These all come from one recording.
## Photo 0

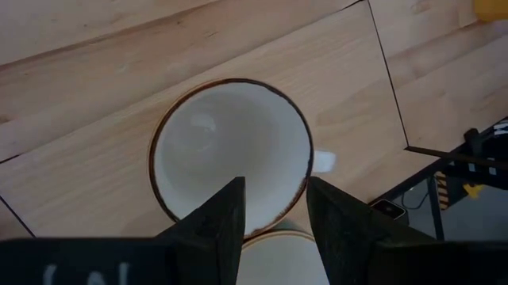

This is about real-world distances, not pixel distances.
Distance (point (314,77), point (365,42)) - 8.0 cm
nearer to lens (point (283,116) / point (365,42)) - point (283,116)
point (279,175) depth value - 16.3 cm
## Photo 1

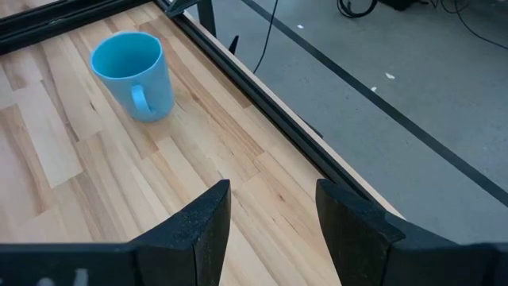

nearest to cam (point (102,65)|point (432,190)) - point (102,65)
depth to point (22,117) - 38.5 cm
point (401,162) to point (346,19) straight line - 125.2 cm
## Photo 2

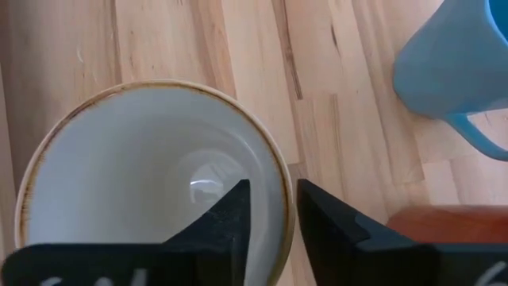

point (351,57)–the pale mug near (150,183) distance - 18.6 cm
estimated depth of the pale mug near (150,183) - 14.0 cm
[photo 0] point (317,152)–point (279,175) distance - 15.5 cm
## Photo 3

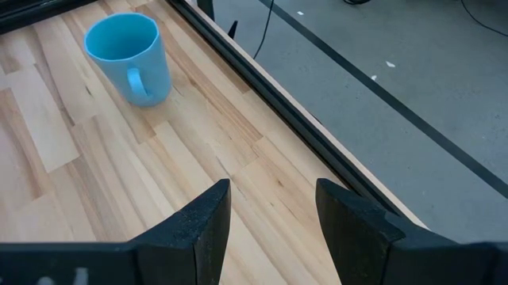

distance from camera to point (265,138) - 36.1 cm
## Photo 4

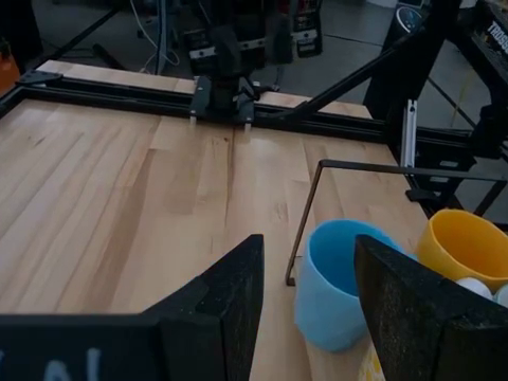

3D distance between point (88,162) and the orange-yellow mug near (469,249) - 53.9 cm
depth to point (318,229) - 30.2 cm
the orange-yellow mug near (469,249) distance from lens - 34.1 cm
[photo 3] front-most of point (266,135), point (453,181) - point (266,135)
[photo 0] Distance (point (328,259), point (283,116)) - 8.9 cm
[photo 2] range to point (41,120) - 21.5 cm
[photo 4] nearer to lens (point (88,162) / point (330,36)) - point (88,162)
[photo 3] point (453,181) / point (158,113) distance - 147.4 cm
